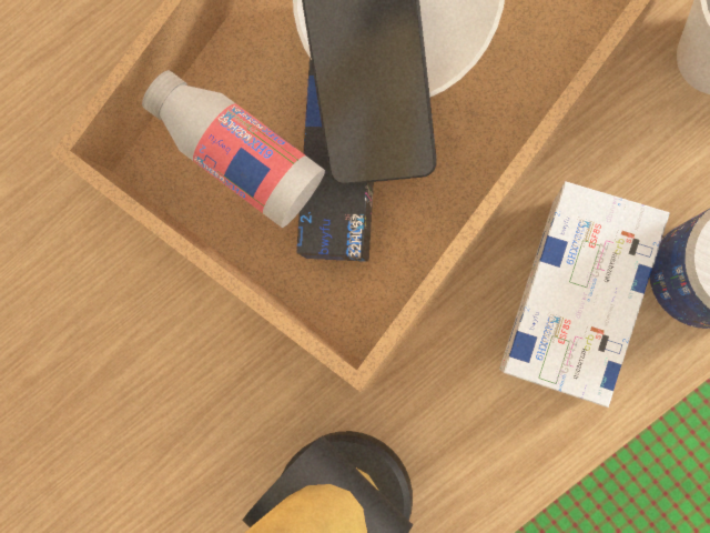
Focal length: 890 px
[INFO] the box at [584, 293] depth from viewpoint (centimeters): 54
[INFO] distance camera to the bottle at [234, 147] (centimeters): 56
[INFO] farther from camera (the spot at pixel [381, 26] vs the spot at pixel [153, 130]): spot at pixel [153, 130]
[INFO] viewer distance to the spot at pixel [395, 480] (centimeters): 58
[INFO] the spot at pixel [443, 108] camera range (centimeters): 63
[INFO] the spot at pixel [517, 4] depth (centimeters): 63
